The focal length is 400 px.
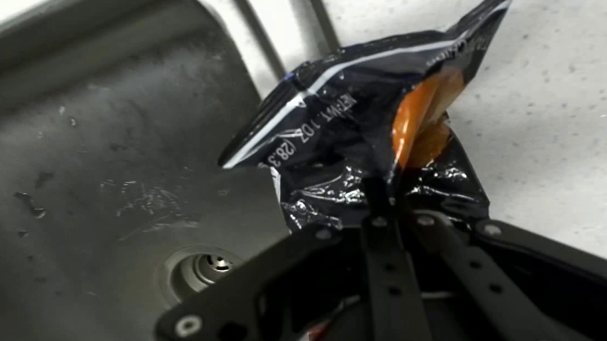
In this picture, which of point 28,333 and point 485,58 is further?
point 28,333

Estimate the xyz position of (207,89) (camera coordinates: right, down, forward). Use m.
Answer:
(-0.083, -0.070, 0.348)

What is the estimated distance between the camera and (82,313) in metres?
0.464

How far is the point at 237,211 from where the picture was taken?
0.404m

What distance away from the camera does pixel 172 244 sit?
0.428m

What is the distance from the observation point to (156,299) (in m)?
0.466

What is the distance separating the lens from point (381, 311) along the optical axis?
81 mm

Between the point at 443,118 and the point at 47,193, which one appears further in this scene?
the point at 47,193

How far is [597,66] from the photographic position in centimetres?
20.4

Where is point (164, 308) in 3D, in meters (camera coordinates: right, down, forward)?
(-0.162, 0.160, 0.472)

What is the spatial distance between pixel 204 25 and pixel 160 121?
0.320 feet

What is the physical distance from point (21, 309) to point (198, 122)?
0.950 feet

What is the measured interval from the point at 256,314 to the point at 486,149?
7.15 inches

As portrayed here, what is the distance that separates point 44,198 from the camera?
0.403 metres

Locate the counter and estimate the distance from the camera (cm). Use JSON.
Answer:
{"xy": [568, 105], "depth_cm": 21.3}

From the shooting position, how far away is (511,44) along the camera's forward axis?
0.201 meters

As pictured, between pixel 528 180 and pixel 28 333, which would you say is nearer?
pixel 528 180

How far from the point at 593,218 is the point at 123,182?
0.382m
